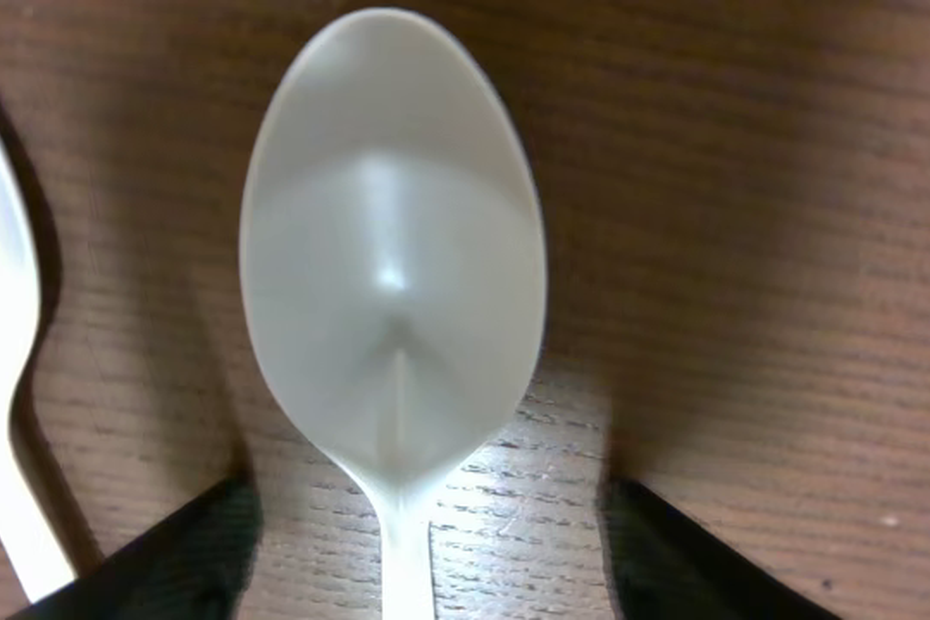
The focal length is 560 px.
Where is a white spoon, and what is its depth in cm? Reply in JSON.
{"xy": [393, 238], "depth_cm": 7.1}
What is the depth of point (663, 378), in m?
0.088
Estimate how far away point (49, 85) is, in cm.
7.1
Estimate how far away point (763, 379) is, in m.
0.089
